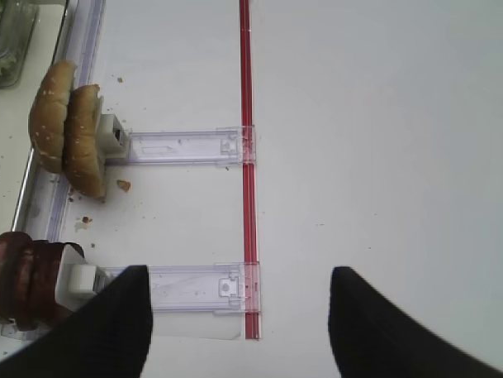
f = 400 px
Query: Robot, how far are your fingertips from the red strip @ (249, 169)?
Result: 0.248 m.
